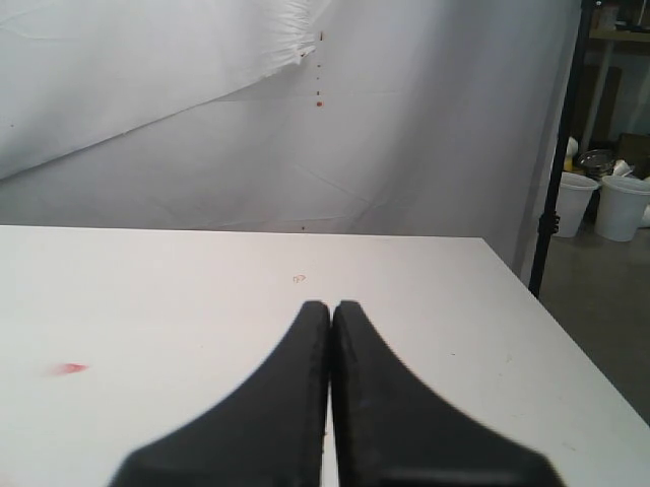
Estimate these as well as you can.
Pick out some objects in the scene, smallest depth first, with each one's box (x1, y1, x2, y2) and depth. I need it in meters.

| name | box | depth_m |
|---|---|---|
| white plastic sheet | [0, 0, 314, 178] | 0.859 |
| black metal pole | [529, 0, 595, 297] | 1.006 |
| white plastic bucket | [556, 172, 599, 237] | 2.681 |
| white plastic bucket | [595, 176, 650, 241] | 2.738 |

